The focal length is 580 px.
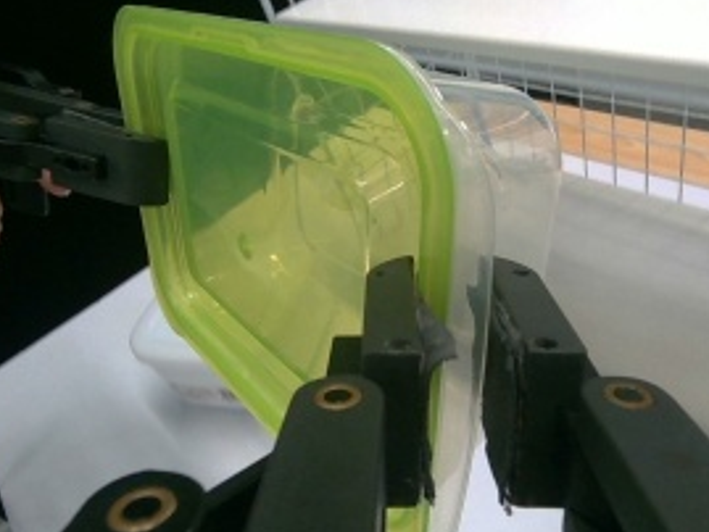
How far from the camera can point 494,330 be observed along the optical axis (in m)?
0.088

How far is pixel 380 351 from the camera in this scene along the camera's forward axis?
0.242 ft

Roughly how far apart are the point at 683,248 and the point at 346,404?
0.358 m

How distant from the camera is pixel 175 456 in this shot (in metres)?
0.387

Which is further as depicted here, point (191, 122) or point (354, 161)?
point (191, 122)

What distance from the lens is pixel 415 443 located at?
0.074m

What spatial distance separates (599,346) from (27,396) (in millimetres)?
441

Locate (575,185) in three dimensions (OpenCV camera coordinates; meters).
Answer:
(0.173, -0.063, 0.434)

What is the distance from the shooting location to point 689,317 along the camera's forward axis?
31.5 centimetres

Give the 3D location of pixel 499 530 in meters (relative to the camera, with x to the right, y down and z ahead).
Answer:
(0.073, 0.134, 0.282)

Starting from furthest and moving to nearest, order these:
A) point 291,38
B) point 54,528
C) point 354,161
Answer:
point 54,528 > point 354,161 > point 291,38

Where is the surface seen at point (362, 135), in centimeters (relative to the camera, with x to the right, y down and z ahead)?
(0.2, -3.2, 14.3)

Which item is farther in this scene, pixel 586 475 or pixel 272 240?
pixel 272 240

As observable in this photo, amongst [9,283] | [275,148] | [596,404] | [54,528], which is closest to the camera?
[596,404]

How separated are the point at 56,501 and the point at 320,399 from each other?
1.314ft

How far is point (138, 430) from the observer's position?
1.363ft

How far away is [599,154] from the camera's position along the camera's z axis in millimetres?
452

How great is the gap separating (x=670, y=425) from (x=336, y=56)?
0.077 meters

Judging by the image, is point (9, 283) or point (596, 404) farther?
point (9, 283)

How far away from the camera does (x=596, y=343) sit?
12.80 inches

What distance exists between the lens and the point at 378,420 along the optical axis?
0.208 feet

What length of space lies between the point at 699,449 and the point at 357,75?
0.244 ft

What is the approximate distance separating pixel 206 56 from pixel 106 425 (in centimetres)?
34.4
